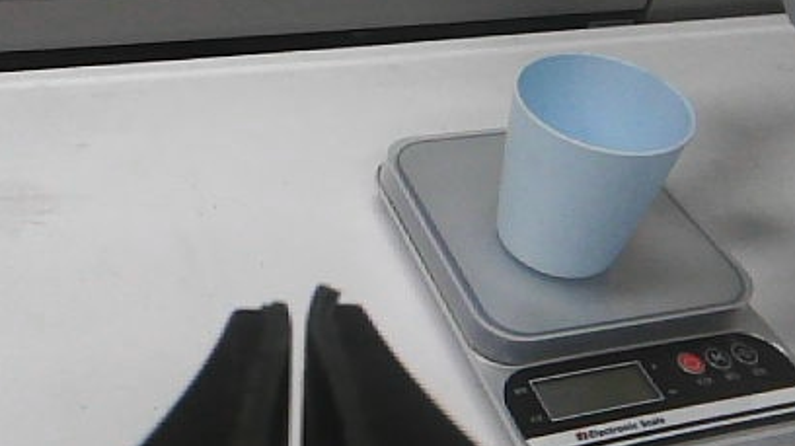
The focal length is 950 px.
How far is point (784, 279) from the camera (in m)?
0.507
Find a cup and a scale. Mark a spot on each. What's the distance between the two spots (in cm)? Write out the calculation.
Cup: pixel (564, 195), depth ≈ 40.2 cm
Scale: pixel (642, 361), depth ≈ 42.3 cm
Difference across the image ≈ 8.4 cm
Depth difference = 42.3 − 40.2 = 2.1 cm
Distance = √(difference across the image² + depth difference²) = √(8.4² + 2.1²) = 8.7 cm
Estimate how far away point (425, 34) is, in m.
0.692
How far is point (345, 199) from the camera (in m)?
0.531
